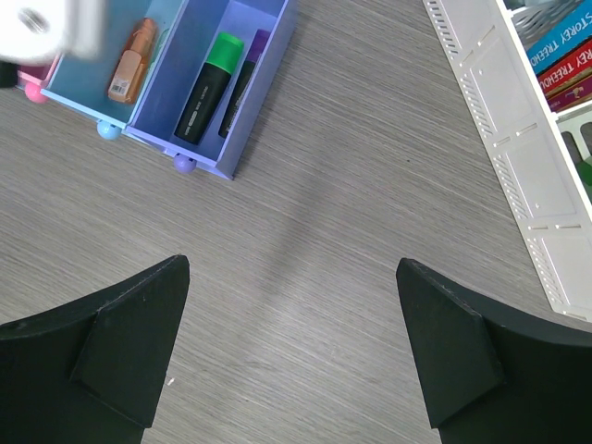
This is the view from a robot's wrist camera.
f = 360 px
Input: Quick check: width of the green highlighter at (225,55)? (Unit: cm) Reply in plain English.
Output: 2.6 cm
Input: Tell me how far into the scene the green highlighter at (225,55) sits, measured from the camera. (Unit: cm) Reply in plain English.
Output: Estimated at 32.8 cm.
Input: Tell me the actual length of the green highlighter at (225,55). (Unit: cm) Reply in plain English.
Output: Around 10.4 cm, longest side.
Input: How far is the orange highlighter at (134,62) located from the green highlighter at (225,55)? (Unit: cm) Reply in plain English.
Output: Straight line: 8.6 cm.
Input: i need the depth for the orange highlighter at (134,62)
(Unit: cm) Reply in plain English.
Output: Roughly 33.5 cm from the viewpoint.
